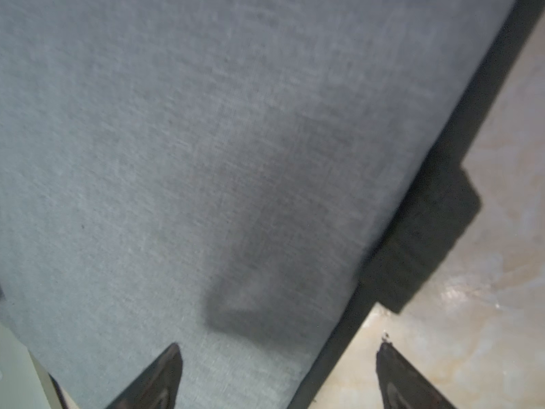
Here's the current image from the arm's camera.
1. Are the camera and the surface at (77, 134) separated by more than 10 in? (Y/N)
N
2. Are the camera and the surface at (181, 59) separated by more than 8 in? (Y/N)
N
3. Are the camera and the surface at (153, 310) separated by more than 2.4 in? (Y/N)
Y
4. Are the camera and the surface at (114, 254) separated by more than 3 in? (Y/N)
Y
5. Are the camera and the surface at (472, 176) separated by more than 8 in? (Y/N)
N
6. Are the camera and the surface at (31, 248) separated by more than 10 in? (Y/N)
N
